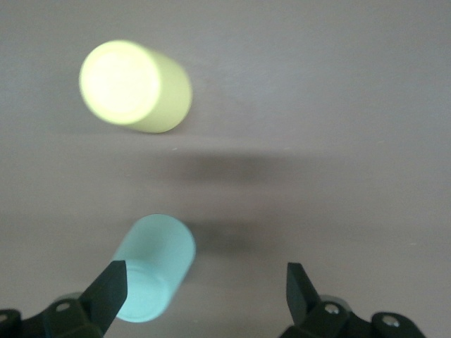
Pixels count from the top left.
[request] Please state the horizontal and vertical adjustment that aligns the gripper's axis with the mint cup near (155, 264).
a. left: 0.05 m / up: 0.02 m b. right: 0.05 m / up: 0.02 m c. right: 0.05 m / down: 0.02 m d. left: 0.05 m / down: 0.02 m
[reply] d
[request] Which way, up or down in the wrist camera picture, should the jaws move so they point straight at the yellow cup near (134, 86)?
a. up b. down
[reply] a
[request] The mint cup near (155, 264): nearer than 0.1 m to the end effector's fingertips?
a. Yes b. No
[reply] a
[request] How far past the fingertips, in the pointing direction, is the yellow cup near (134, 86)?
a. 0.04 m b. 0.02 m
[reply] a
